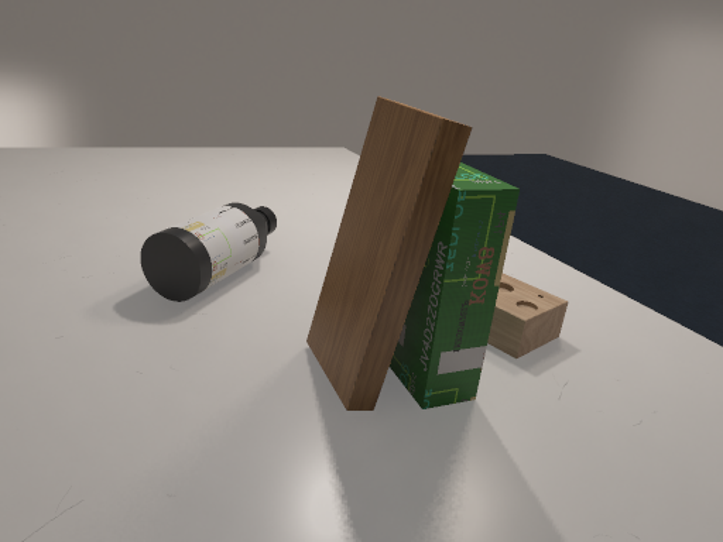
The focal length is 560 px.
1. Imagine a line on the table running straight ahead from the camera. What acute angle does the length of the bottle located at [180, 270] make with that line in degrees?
19
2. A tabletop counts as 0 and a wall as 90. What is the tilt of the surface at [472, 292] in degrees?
90
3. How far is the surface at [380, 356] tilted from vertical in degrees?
0
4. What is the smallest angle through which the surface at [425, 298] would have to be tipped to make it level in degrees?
90
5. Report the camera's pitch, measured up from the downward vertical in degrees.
67
